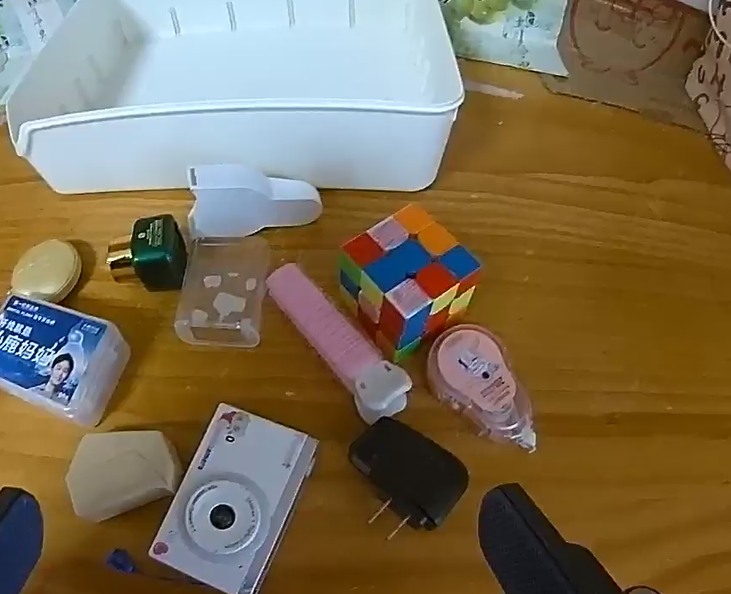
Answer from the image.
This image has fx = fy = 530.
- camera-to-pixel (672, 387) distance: 30.5cm.
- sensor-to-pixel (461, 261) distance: 27.4cm.
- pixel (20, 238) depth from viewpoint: 34.2cm.
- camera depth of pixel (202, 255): 30.7cm.
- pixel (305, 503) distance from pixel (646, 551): 20.3cm.
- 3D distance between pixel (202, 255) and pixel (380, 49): 28.5cm.
